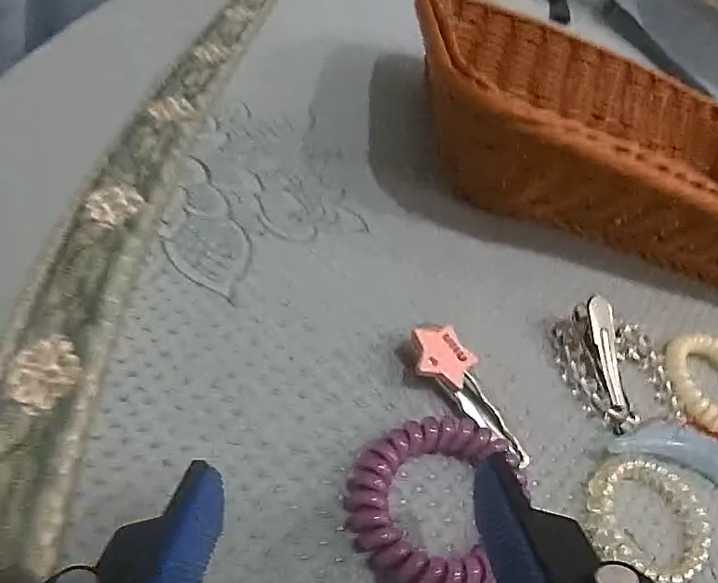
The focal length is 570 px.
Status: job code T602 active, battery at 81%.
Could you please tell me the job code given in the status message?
T602
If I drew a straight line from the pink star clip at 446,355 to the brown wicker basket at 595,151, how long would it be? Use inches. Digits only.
4.1
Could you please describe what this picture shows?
A gripper with blue-lined fingers is held over a pale, textured surface with hair ties, hair clips and a woven basket on it.
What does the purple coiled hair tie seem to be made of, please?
It seems to be made of glossy plastic.
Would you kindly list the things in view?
Basket, coiled hair ties, hair clips, patterned trim, gripper fingers
